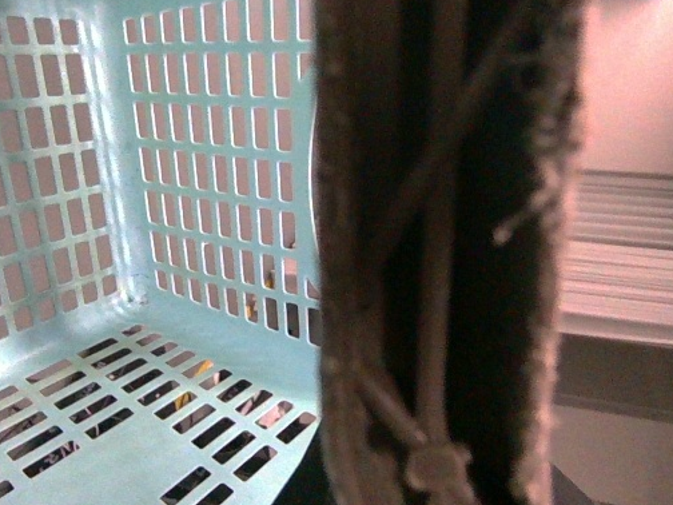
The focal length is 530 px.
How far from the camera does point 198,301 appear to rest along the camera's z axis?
35.1 centimetres

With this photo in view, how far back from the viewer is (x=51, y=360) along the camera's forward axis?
32.0cm

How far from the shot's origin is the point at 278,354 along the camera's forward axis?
0.314 metres

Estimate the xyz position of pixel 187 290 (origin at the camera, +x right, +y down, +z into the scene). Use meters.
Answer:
(-0.098, 0.025, 0.354)

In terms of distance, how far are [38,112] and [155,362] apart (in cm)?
15.6

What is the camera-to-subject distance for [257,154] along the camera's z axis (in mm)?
282

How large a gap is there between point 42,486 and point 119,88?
0.218 metres

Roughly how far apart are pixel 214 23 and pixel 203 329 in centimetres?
18.1

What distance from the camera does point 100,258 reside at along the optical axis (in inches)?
13.80

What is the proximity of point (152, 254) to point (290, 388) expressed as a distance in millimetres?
138

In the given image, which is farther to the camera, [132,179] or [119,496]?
[132,179]

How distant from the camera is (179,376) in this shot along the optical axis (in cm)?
30.8

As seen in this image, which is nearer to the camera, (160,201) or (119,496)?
(119,496)

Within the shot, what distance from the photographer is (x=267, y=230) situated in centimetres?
29.9

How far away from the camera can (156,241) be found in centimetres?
35.9

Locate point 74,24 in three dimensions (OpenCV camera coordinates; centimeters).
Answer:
(-14.8, -12.8, 29.6)

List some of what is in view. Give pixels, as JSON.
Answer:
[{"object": "knotted cord", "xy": [449, 226]}]
